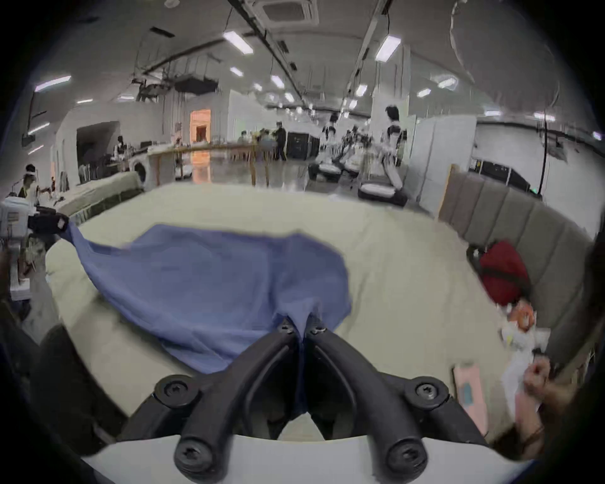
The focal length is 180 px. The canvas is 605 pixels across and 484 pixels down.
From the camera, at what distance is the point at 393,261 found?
469mm

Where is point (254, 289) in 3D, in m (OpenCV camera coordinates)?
(-0.089, 0.087, 0.316)

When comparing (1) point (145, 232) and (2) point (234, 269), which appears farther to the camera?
(1) point (145, 232)

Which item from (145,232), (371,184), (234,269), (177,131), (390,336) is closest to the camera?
(390,336)

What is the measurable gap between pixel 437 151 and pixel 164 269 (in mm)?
3452

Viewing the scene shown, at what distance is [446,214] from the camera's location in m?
0.825

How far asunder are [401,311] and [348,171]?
4.564 m

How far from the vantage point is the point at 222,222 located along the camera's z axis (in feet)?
1.937

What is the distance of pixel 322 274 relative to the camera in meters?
0.382

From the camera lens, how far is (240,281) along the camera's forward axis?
1.083 ft

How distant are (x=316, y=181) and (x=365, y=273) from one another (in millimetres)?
3539

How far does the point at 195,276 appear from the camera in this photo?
0.323m

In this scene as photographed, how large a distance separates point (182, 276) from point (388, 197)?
2381 mm

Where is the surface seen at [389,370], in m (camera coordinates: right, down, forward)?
(0.133, 0.195, 0.205)

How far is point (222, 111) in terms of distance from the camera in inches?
201.40

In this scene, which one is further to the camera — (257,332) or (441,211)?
(441,211)

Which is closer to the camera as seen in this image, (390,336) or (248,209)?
(390,336)

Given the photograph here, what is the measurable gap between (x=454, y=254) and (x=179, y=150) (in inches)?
104.62

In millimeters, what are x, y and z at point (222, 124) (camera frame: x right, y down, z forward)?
(-3035, -4467, 5394)

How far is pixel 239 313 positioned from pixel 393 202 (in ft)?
7.837

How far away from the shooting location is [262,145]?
1699 millimetres

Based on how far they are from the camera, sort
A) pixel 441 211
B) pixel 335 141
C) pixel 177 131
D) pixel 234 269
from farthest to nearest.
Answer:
pixel 177 131, pixel 335 141, pixel 441 211, pixel 234 269

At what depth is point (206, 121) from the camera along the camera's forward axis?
5.385m
